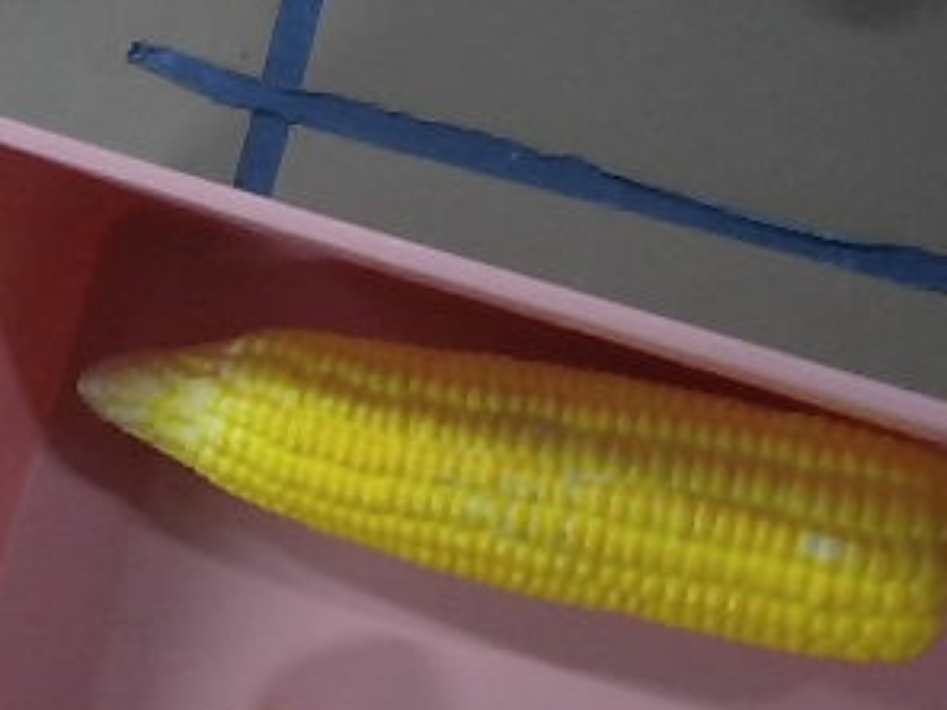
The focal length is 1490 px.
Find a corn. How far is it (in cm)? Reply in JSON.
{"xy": [785, 529], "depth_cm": 28.6}
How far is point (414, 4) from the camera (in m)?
0.344
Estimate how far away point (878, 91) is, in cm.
32.9
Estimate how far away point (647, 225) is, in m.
0.336
